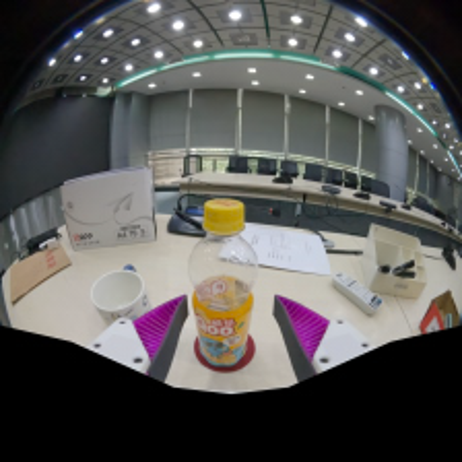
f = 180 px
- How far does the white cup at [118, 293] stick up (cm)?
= 8.2
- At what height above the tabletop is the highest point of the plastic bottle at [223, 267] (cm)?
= 21.6
